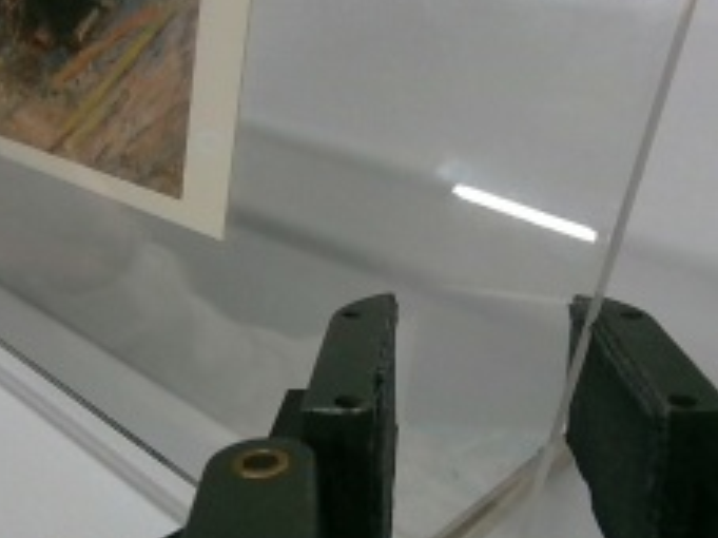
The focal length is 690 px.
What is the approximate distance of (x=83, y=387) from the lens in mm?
217

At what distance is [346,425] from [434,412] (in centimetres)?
10.3

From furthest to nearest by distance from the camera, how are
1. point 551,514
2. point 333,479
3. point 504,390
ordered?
point 504,390, point 551,514, point 333,479

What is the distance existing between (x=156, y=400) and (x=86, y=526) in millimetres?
39

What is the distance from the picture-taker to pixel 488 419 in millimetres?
169

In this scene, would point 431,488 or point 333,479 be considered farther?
point 431,488

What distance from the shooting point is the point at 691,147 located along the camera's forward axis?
21.5cm

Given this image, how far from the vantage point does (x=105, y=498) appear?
7.30 inches

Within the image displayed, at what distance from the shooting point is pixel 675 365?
0.261ft

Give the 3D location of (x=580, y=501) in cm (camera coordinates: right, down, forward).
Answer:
(5.0, 5.2, 14.7)

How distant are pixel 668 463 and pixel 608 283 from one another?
12.4 centimetres

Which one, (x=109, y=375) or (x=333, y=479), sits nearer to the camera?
(x=333, y=479)

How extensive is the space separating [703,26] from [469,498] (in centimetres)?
20.6

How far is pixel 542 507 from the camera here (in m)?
0.149

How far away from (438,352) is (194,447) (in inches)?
2.81

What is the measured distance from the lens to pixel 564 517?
0.145 m

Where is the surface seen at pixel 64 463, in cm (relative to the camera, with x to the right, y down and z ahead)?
(-8.1, 5.4, 19.7)

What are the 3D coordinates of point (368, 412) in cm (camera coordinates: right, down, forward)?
(0.1, 1.6, 7.6)

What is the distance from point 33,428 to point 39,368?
2.4 centimetres

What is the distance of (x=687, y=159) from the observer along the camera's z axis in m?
0.212

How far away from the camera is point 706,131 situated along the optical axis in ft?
0.713

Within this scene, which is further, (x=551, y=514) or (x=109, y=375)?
(x=109, y=375)

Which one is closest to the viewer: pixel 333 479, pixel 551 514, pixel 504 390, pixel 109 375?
pixel 333 479
